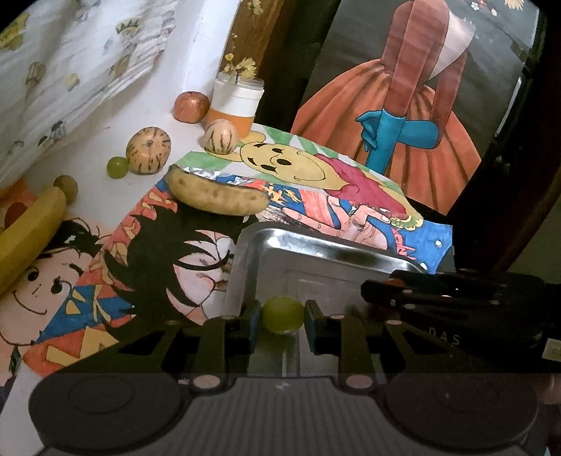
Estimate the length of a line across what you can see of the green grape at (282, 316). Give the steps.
Physical span ≈ 2.5 cm
Edge pixels: (282, 295), (282, 334)
Apparent span = 334 - 295 = 39 px
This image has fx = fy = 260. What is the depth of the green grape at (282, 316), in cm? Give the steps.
Distance from the camera = focal length × physical span / apparent span = 260 × 2.5 / 39 = 16.7 cm
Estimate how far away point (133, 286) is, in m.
0.153
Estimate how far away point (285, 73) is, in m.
0.585
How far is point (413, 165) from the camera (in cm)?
68.8
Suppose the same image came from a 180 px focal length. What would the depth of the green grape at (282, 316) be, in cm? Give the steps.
Distance from the camera = focal length × physical span / apparent span = 180 × 2.5 / 39 = 11.5 cm
